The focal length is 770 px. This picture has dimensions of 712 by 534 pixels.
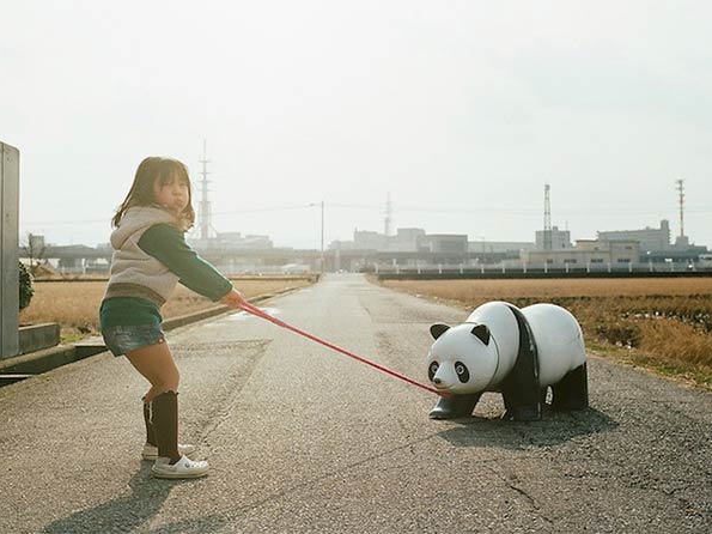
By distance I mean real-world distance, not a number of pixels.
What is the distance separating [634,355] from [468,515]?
25.9 ft

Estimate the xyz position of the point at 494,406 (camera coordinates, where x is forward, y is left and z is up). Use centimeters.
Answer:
(647, -116, -117)

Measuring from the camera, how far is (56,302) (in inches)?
831

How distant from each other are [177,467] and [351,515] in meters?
1.11

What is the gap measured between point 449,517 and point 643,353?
8.09 m

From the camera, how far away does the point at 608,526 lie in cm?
330

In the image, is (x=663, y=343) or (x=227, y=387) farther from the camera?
(x=663, y=343)

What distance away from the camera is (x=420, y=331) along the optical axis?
14407 mm

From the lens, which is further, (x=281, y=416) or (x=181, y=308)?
(x=181, y=308)

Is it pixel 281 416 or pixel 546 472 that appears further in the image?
pixel 281 416

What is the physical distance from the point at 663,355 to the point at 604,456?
20.8ft

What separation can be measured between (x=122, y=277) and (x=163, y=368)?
0.54m

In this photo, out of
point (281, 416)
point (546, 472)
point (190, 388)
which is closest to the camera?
point (546, 472)

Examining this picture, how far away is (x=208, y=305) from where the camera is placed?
22.1m

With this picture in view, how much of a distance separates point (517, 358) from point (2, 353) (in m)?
5.90

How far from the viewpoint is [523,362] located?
18.4 feet

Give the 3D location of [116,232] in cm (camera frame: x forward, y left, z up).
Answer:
(417, 129, 18)

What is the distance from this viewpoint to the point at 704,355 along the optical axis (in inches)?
387

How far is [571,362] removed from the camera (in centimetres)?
609

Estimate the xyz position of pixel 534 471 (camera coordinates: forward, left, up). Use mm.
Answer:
(4239, -976, -1117)

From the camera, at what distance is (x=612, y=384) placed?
767 cm

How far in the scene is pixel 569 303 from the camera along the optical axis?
2658 centimetres

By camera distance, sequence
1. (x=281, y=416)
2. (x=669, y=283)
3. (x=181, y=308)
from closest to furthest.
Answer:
(x=281, y=416) → (x=181, y=308) → (x=669, y=283)
